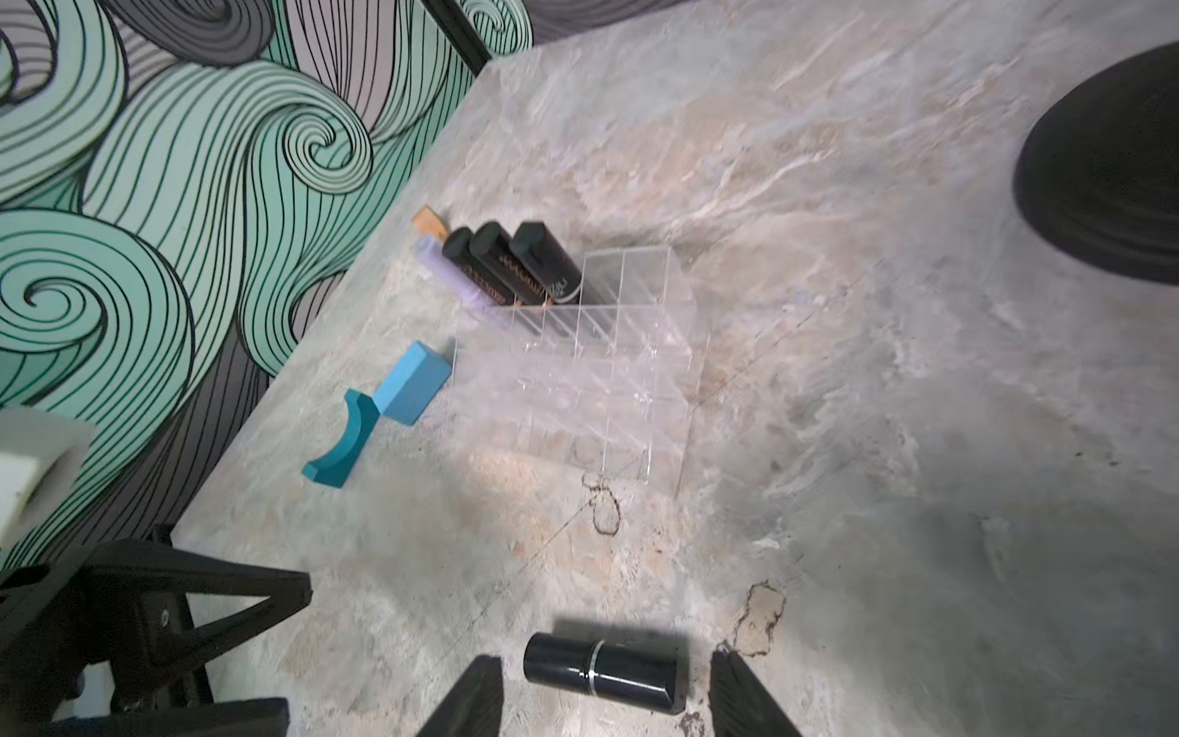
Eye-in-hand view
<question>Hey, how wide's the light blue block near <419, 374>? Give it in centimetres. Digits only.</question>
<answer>3.5</answer>
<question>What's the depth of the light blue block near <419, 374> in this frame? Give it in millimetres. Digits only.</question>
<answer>307</answer>
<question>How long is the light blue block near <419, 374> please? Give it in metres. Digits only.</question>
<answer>0.058</answer>
